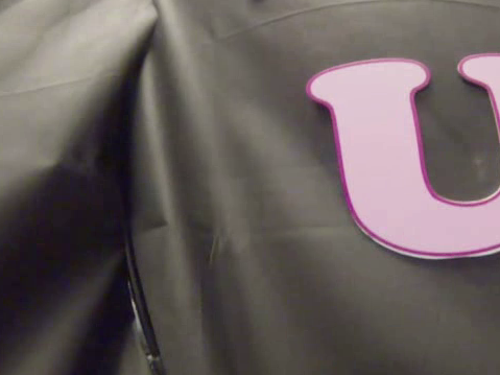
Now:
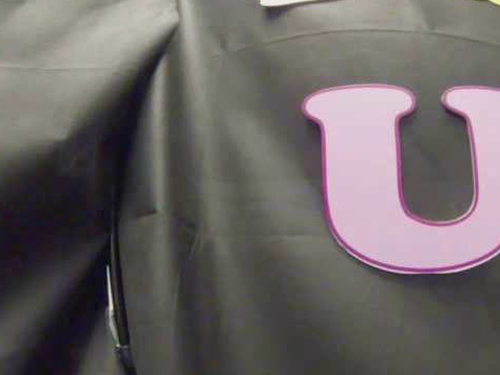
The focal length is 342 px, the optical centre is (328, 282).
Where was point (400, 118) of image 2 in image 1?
[415, 93]
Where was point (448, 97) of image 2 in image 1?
[464, 67]
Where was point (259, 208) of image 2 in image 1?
[283, 199]
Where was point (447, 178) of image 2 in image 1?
[472, 154]
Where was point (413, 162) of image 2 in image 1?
[434, 139]
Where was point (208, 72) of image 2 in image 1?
[208, 66]
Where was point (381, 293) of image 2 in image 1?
[414, 281]
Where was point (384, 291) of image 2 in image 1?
[417, 280]
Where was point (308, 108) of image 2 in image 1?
[313, 90]
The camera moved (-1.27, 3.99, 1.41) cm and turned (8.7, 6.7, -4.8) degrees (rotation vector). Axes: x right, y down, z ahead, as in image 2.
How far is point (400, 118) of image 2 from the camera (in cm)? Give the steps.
Same point in image 1: (415, 93)
Lens distortion: too large to triangulate
Depth: about 37.1 cm
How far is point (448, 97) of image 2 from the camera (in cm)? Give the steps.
Same point in image 1: (464, 67)
Lens distortion: too large to triangulate
Depth: about 36.2 cm
